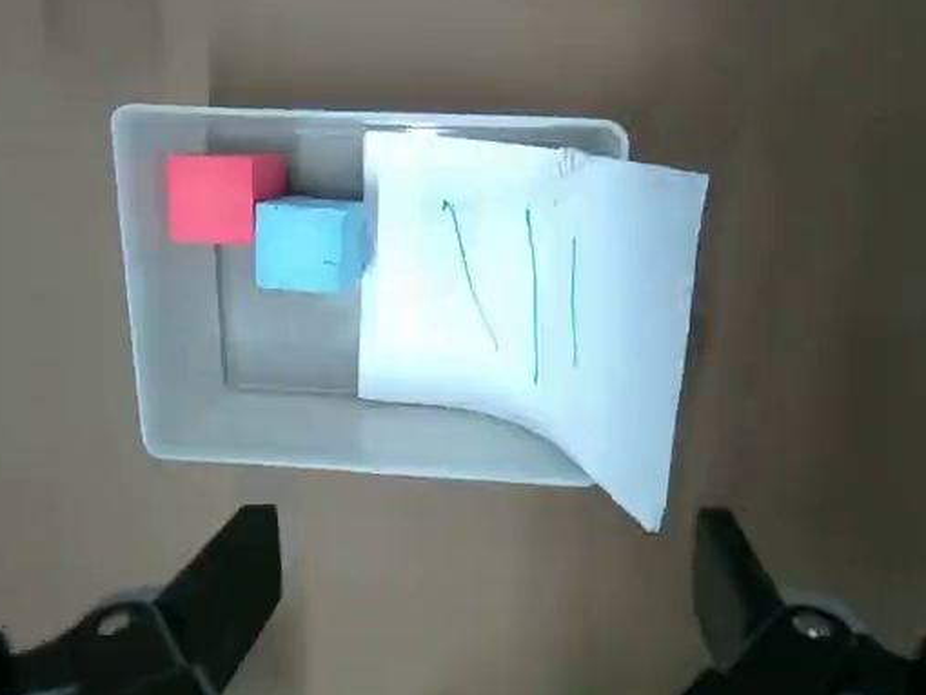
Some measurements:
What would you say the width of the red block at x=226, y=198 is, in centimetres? 6.6 centimetres
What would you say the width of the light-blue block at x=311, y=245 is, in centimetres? 7.6 centimetres
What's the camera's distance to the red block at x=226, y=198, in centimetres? 48.1 centimetres
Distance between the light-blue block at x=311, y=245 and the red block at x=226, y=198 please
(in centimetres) 6.5 centimetres
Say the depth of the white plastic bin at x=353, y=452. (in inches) 19.6 inches
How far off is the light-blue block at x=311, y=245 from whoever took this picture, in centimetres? 48.9 centimetres
